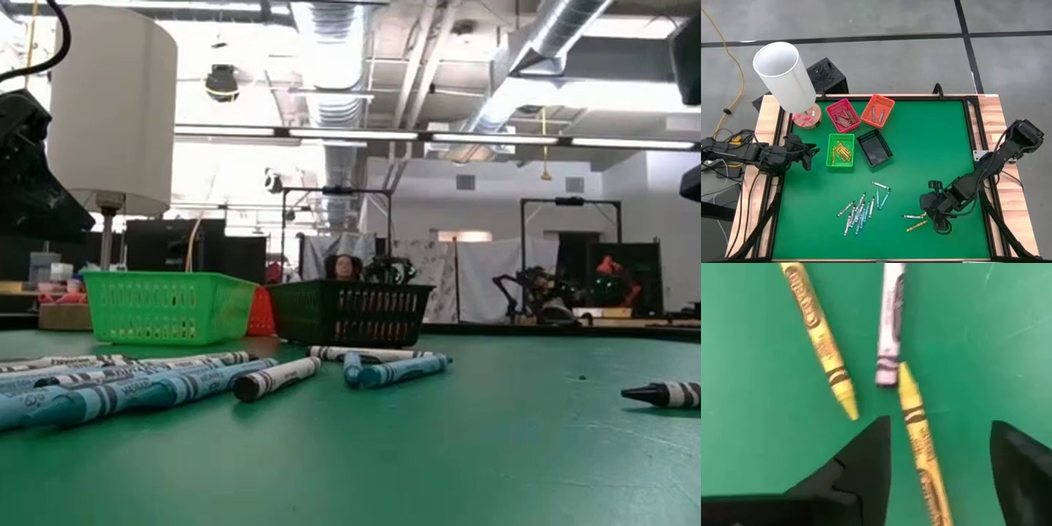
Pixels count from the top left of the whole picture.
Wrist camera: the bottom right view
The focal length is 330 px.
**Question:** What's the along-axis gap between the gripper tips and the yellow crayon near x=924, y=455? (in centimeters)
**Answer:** Estimated 1.8 centimeters.

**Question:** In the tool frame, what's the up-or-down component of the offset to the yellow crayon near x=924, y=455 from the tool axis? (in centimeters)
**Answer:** Nudge it 2.1 centimeters down.

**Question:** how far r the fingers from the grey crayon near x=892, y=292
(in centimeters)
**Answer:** Estimated at 6.3 centimeters.

